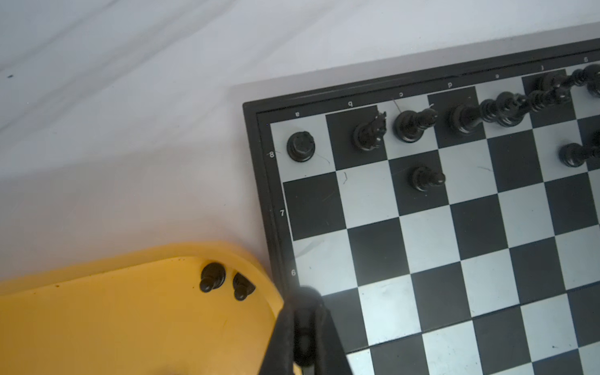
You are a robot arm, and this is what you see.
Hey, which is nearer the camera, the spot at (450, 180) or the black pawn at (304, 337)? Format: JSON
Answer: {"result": "black pawn at (304, 337)"}
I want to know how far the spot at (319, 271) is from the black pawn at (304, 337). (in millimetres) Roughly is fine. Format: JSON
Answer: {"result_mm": 87}
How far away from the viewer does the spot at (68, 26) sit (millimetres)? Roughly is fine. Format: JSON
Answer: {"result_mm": 183}
